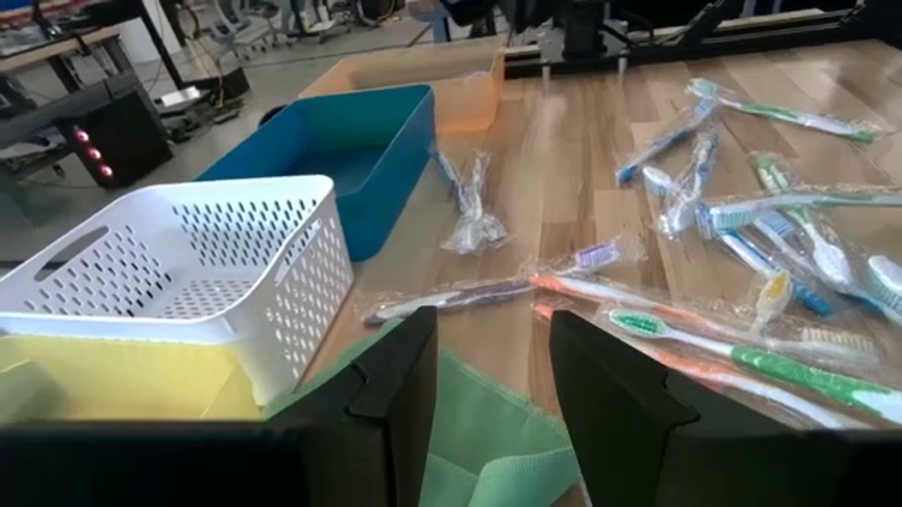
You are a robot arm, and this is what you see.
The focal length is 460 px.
The white basket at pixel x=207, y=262 is positioned to the gripper's left.
From the end effector fingertips to the green cloth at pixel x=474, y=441 it is 15.2 cm.
The fingertips would draw level with the white basket after a forward move of 28.0 cm.
